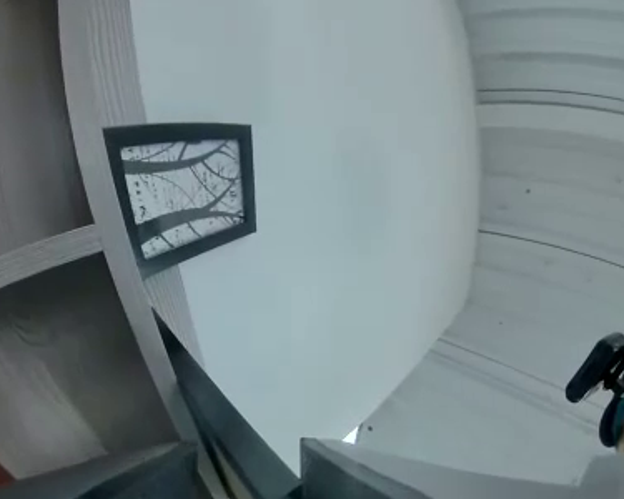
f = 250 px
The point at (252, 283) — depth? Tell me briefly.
0.302 meters, roughly.
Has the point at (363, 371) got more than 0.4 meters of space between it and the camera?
Yes.
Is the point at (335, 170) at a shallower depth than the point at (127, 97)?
No.
